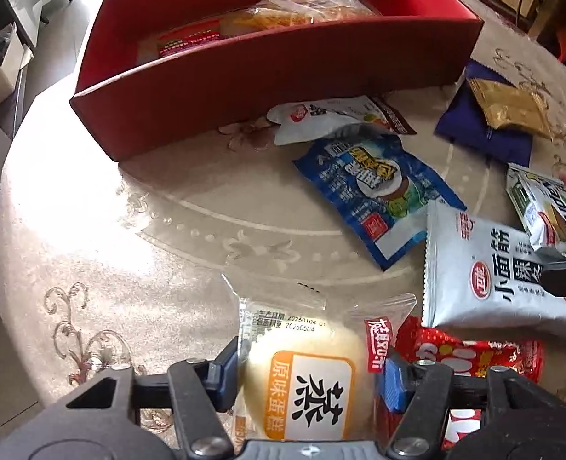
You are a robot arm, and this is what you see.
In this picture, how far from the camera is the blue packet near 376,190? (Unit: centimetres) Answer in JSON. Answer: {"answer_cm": 18.3}
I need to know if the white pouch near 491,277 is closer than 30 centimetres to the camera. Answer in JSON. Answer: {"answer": true}
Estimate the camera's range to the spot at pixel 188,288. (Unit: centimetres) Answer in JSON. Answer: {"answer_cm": 17.8}
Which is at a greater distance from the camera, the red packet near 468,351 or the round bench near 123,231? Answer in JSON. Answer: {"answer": "round bench"}
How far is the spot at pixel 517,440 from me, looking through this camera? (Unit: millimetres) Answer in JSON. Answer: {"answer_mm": 47}
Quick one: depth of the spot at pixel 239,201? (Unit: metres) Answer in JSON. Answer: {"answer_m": 0.199}
